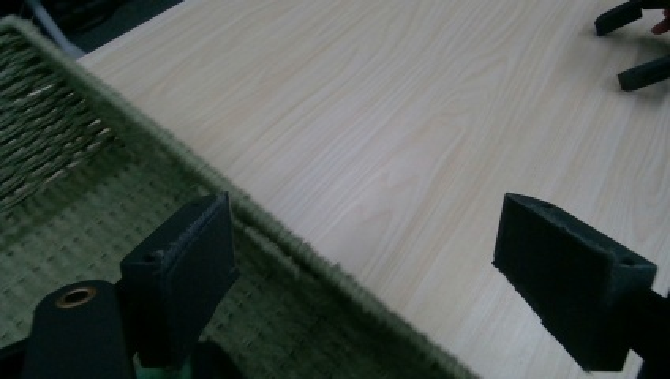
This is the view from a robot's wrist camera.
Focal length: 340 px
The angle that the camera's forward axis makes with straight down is 31 deg.
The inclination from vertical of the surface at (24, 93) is 2 deg.
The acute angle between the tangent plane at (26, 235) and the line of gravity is 88 deg.
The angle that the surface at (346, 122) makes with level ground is 0 deg.
